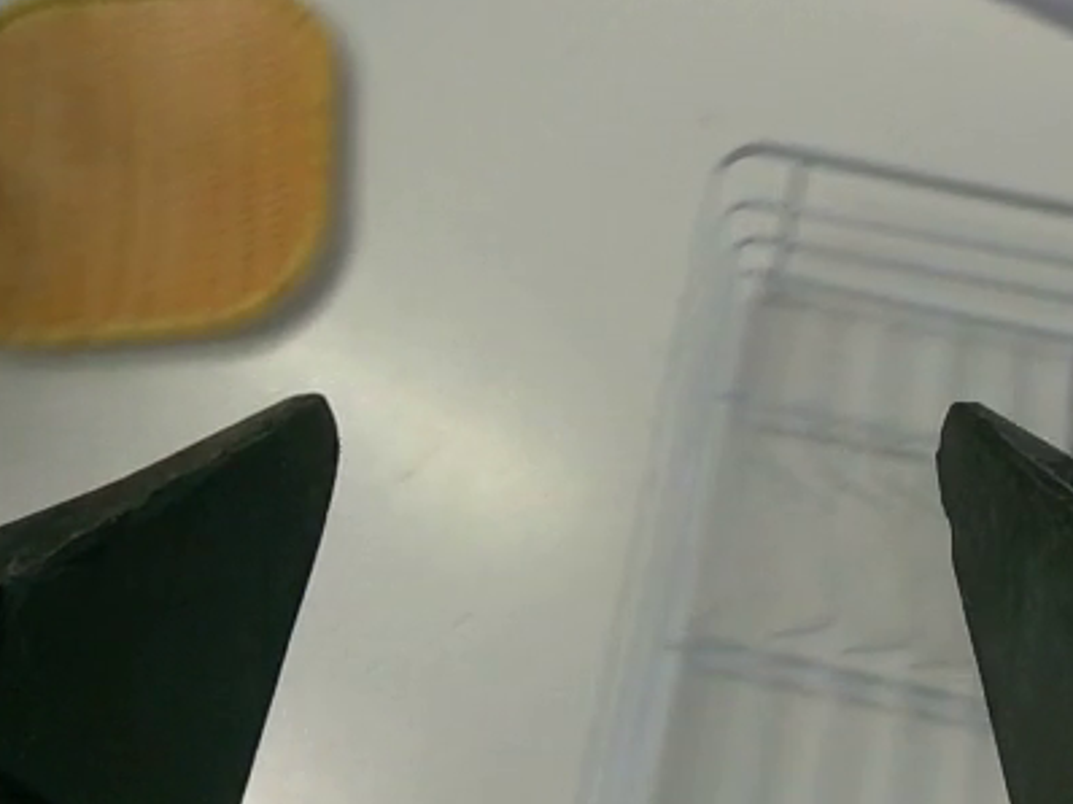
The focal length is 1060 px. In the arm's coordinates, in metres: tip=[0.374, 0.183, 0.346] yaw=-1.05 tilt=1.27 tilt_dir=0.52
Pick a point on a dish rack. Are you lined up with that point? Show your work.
Dish rack: at (796, 783)
Where the gripper would land, going straight down: (681, 628)
Gap right in the picture ≈ 0.047 m
Gap up in the picture ≈ -0.060 m
Picture right, in the arm's axes = (cos(yaw), sin(yaw)) = (cos(-1.05), sin(-1.05)) = (0.498, -0.867)
Picture up, in the arm's axes = (-sin(yaw), cos(yaw)) = (0.867, 0.498)
Move = gap right × picture right + gap up × picture up = 0.047 × (0.498, -0.867) + (-0.060) × (0.867, 0.498) = (-0.029, -0.071) m
New position = tip + move = (0.374, 0.183) + (-0.029, -0.071) = (0.345, 0.112) m
Distance to move = √((-0.029)² + (-0.071)²) = 0.077 m
Lined up (within 0.02 m)? 0.077 ≥ 0.02, so no
